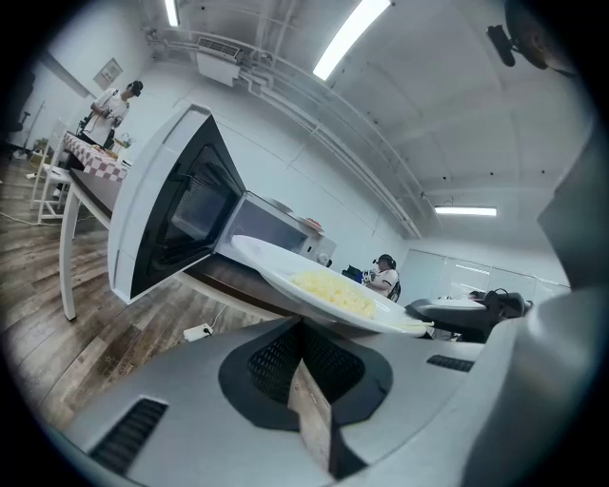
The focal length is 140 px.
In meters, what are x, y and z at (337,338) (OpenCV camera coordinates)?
(0.019, 0.056, 0.074)

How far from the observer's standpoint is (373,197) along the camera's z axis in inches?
121.96

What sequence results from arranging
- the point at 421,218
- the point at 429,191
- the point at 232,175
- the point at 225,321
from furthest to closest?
the point at 421,218
the point at 429,191
the point at 225,321
the point at 232,175

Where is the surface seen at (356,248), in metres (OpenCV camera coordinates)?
(1.154, 0.127, 3.114)

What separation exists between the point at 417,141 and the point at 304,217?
2.659 m

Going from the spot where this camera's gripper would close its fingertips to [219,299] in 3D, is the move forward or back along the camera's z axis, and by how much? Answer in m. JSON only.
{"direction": "forward", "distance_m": 0.234}

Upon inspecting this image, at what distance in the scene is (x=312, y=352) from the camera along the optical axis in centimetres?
8.4

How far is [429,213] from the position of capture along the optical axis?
3114 mm

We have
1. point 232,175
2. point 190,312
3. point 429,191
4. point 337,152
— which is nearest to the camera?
point 232,175

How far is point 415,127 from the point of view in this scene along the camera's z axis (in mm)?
1747

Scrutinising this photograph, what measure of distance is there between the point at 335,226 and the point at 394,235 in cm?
191.8

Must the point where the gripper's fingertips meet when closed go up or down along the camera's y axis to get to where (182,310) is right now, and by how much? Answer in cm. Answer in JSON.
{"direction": "down", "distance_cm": 49.4}

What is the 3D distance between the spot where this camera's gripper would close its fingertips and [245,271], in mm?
427

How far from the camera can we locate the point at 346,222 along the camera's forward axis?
9.637 ft

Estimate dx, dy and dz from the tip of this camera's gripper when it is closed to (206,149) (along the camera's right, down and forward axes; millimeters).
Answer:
(-128, -168, 28)

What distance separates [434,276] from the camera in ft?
8.830

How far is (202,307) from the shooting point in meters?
1.078

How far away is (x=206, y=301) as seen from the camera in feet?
3.919

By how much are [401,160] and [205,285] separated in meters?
2.907

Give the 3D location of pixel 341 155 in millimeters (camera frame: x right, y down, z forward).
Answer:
(646, -1565, 2292)

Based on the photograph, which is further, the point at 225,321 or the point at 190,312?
the point at 225,321

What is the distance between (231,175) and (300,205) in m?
2.355

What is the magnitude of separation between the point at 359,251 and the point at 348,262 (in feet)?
1.172

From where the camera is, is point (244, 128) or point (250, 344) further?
point (244, 128)

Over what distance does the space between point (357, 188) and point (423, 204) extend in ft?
6.145

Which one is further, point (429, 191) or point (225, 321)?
point (429, 191)

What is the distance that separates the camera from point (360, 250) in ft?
10.346
